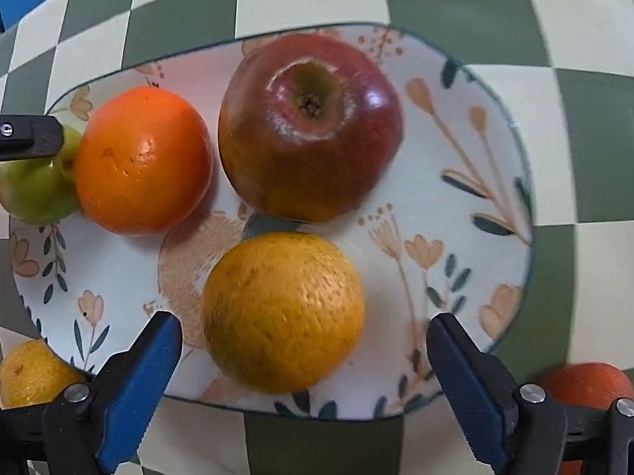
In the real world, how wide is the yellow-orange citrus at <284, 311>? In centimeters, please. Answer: 5.3 centimeters.
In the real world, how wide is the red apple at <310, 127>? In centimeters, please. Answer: 5.5 centimeters.
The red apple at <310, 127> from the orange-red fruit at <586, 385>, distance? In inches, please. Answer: 5.5 inches.
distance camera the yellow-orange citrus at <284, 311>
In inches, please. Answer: 4.0 inches.
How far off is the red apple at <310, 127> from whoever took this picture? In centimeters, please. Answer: 10.0 centimeters.
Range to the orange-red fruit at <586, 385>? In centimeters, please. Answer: 9.9 centimeters.
